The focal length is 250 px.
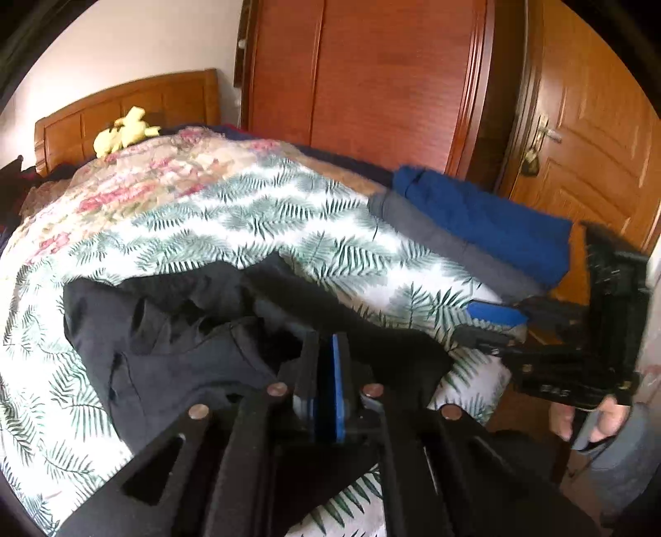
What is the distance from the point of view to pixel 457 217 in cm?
36.1

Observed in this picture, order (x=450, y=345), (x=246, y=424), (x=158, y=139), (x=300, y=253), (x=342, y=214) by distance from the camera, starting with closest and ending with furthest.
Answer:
(x=246, y=424) → (x=450, y=345) → (x=300, y=253) → (x=342, y=214) → (x=158, y=139)

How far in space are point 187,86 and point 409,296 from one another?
199.1cm

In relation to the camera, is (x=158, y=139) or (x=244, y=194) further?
(x=158, y=139)

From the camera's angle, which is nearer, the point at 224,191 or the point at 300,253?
the point at 300,253

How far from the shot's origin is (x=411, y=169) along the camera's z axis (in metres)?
0.406

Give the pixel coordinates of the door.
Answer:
(587, 136)

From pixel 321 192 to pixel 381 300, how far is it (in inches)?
13.53

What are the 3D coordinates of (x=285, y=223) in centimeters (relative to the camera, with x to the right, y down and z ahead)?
(-8.8, -10.8, 51.9)

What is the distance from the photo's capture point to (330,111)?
2.947 ft

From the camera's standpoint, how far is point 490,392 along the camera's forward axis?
10.01 inches

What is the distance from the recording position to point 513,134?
780 mm

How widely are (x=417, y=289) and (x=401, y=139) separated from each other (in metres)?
0.600

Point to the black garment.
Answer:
(174, 331)

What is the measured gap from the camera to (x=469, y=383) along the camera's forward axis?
256mm

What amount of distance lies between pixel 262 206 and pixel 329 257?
239mm

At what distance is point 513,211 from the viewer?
0.368 meters

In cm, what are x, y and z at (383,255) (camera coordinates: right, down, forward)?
(9.8, -3.3, 43.9)

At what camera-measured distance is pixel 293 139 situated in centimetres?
114.2
